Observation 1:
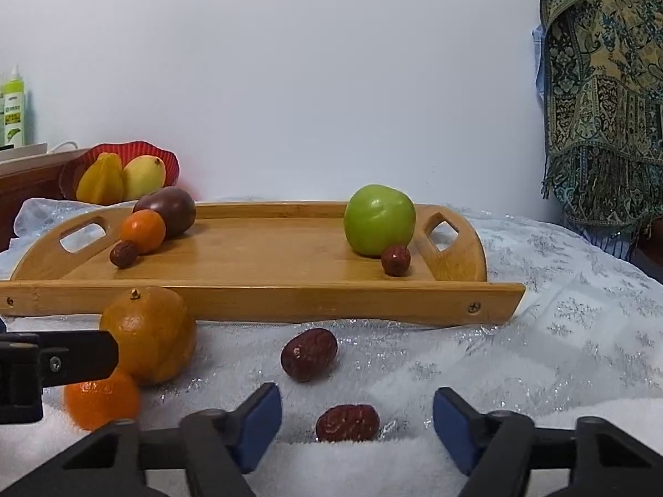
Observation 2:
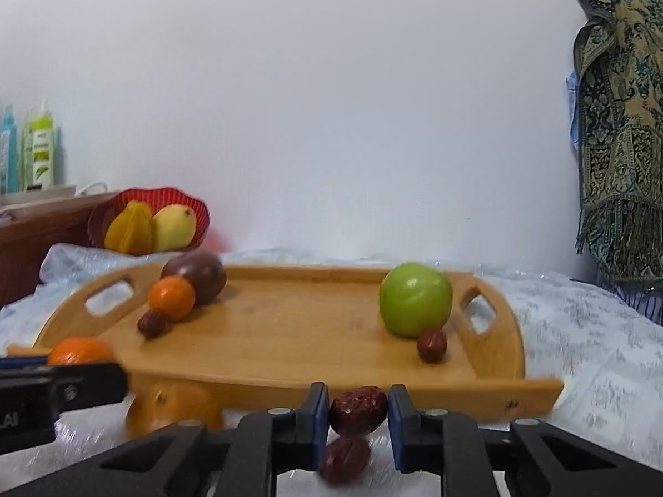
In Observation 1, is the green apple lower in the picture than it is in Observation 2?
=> no
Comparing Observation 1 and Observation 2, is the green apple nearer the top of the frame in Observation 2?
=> no
